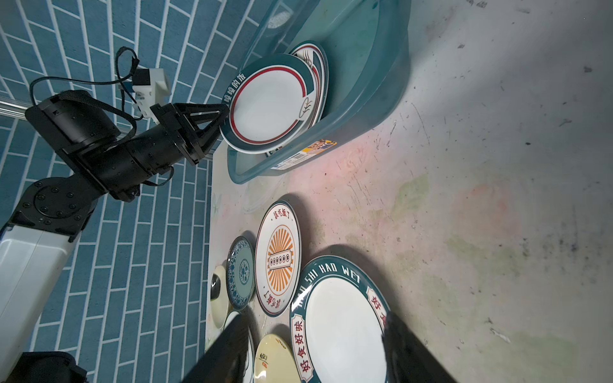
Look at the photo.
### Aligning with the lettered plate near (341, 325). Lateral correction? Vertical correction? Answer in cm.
You'd go 4.1 cm to the right and 17.0 cm down.

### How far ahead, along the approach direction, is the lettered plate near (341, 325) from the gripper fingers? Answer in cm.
That'd be 11.6 cm.

